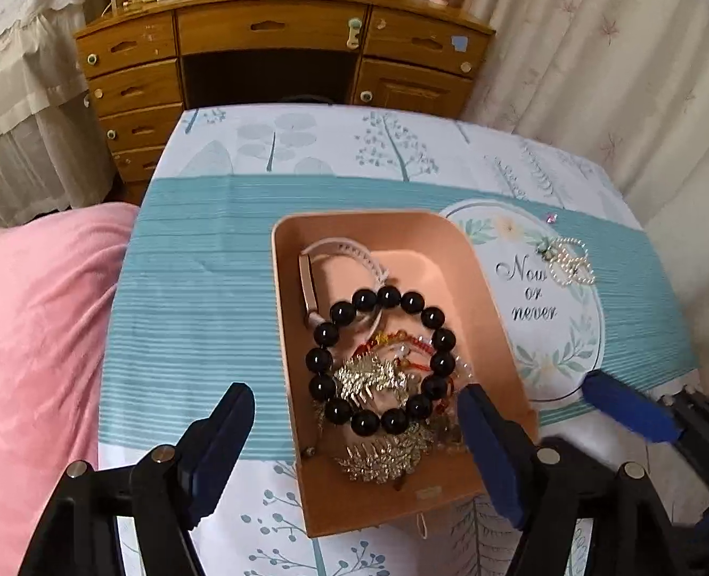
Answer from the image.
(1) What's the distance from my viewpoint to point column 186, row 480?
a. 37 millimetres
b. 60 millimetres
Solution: b.
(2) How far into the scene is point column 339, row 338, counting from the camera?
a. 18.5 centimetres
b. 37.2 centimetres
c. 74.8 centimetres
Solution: a.
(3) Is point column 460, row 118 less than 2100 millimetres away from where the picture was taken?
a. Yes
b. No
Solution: a.
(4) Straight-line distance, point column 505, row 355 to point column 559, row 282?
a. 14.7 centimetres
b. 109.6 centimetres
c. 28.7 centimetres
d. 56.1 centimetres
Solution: a.
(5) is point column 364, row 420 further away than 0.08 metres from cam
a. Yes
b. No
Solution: a.
